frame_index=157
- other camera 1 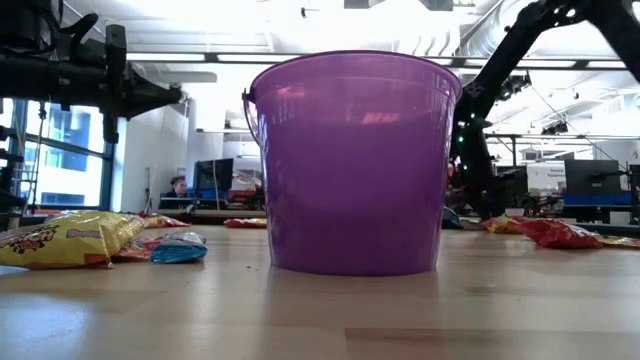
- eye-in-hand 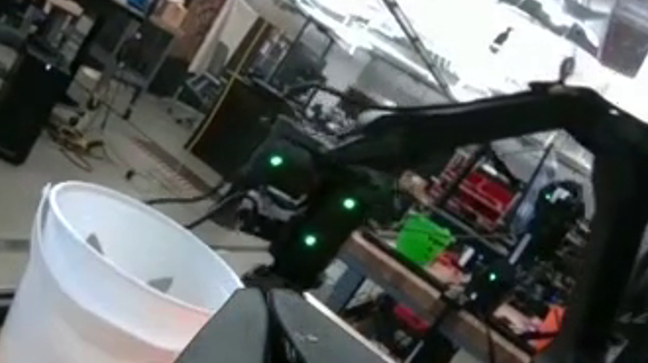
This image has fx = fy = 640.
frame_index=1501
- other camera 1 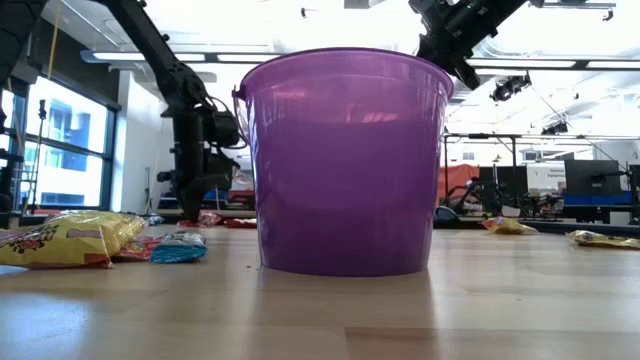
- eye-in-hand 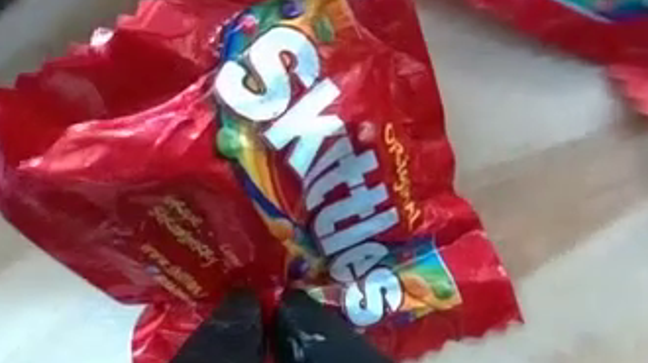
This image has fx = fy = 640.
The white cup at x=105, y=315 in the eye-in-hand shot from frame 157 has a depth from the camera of 1 ft.
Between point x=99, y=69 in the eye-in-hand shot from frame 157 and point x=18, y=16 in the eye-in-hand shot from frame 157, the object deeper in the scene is point x=99, y=69 in the eye-in-hand shot from frame 157.
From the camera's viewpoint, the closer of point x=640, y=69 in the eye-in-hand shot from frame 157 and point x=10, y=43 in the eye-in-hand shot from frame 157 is point x=10, y=43 in the eye-in-hand shot from frame 157.
